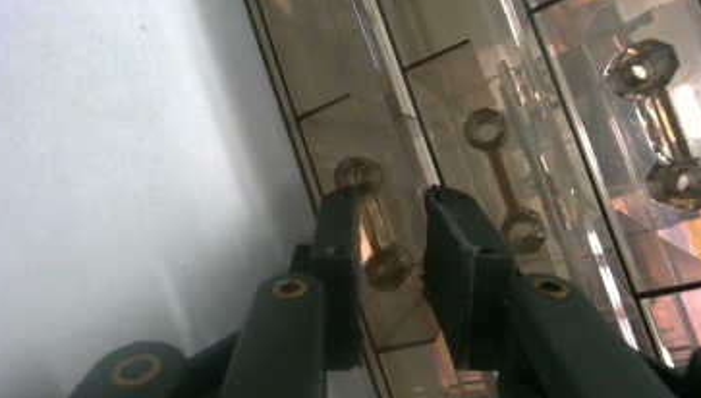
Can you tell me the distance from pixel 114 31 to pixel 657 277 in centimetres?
12.5

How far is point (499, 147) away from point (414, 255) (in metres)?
0.03

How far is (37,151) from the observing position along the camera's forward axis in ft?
0.20

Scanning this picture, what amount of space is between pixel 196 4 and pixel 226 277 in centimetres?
6.9

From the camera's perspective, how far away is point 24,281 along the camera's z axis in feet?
0.18

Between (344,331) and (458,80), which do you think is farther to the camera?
(458,80)

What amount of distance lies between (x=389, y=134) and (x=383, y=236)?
2.8 cm

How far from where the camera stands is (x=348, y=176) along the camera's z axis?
0.379ft

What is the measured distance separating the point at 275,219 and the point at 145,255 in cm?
3.9

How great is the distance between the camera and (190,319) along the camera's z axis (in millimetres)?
75

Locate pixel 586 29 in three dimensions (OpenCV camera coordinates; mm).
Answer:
(53, -38, 93)

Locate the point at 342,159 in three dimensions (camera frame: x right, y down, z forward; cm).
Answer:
(-0.2, -1.1, 11.8)

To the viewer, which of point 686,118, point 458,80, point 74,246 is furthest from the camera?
point 458,80

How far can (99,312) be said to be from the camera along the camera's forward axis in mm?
61

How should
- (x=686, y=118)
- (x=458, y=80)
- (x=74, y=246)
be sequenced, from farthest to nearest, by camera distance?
(x=458, y=80) → (x=686, y=118) → (x=74, y=246)

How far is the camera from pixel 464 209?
0.08 meters

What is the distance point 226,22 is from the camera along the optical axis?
0.12m

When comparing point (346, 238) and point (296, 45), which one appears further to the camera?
point (296, 45)

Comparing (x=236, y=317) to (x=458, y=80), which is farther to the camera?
(x=458, y=80)

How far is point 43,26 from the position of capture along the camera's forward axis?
68 mm

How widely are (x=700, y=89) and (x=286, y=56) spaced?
3.96 inches

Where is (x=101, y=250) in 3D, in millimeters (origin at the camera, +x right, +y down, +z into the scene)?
(-38, 8, 65)

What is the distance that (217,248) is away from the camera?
86 millimetres
